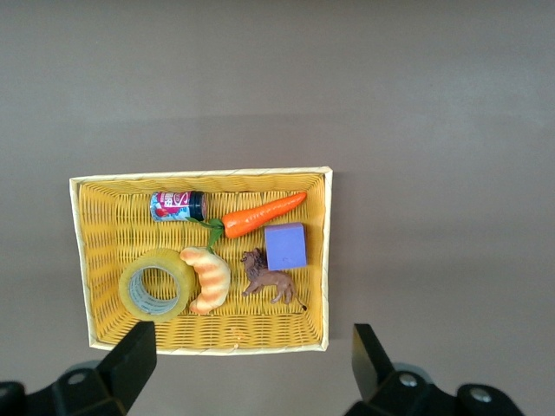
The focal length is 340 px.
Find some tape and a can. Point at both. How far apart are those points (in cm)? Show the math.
Tape: pixel (149, 308), depth ≈ 55.4 cm
Can: pixel (168, 205), depth ≈ 51.6 cm
Difference in the image plane ≈ 17.5 cm
Depth difference = 55.4 - 51.6 = 3.8 cm
Distance = √(difference in the image plane² + depth difference²) = √(17.5² + 3.8²) = 17.9 cm
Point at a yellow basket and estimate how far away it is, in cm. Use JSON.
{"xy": [116, 230], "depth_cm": 57.1}
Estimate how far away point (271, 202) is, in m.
0.546
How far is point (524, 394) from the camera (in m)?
0.614
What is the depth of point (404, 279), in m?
0.585
